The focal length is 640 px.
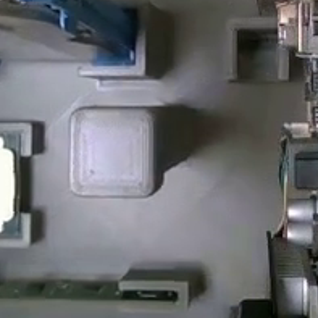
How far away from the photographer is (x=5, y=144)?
0.345m

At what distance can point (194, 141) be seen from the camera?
13.34 inches

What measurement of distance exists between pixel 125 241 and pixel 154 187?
0.148m

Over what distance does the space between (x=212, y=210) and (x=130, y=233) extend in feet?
0.148

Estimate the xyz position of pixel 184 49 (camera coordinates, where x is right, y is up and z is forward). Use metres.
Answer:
(0.014, 0.059, 0.337)

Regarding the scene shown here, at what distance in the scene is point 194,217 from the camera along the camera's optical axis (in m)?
0.342

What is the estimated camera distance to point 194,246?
0.344m

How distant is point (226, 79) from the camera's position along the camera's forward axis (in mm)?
333

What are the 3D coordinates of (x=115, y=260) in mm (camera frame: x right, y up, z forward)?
(-22, -53, 351)

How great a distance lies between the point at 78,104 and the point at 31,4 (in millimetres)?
156

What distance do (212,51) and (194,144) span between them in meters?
0.050

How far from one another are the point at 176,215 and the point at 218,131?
0.049 m

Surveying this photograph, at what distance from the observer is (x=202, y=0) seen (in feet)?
1.096

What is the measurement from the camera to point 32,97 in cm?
35.3

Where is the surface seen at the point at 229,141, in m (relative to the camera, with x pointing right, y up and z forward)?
(0.038, 0.010, 0.336)

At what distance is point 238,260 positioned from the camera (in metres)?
0.340

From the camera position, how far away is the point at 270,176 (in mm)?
334
